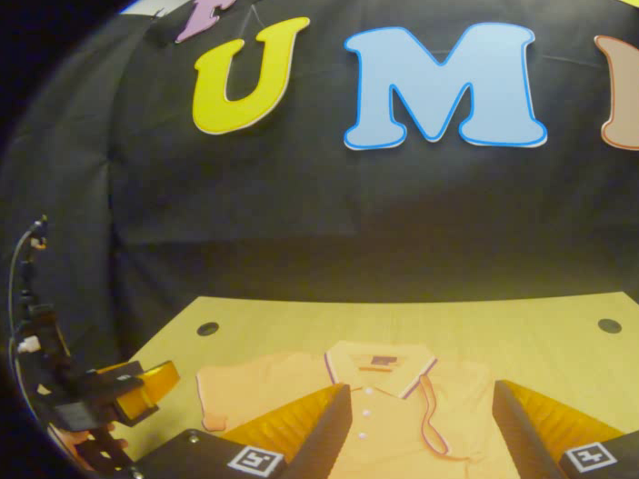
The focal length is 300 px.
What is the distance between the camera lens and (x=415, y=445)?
0.24 metres

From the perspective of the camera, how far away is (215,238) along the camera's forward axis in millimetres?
650

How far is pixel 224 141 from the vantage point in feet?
1.89

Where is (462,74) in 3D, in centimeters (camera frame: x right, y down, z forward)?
(20.5, -33.0, 37.8)

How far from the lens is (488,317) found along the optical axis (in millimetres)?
458

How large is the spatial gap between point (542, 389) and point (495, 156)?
430 mm

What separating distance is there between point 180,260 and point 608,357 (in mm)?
950

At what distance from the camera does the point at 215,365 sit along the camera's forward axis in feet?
1.47

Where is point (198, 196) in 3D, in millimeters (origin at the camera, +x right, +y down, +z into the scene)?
(-290, -114, 635)

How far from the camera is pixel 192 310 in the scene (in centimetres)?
66.3

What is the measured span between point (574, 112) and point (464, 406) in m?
0.58

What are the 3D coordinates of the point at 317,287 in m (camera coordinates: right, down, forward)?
(-0.006, 0.115, 0.617)

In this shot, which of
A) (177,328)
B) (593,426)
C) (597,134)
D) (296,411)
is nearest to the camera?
(593,426)

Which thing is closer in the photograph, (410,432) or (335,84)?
(410,432)

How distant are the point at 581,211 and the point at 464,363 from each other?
39.9cm

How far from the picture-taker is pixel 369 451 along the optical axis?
24.6 cm

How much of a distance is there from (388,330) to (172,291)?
630mm

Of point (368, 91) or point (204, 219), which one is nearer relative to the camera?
point (368, 91)

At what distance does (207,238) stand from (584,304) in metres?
0.86

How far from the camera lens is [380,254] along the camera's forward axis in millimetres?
544

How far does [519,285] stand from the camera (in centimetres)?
48.2

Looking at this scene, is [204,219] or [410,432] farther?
[204,219]

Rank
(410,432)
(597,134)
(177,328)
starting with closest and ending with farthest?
(410,432) < (597,134) < (177,328)
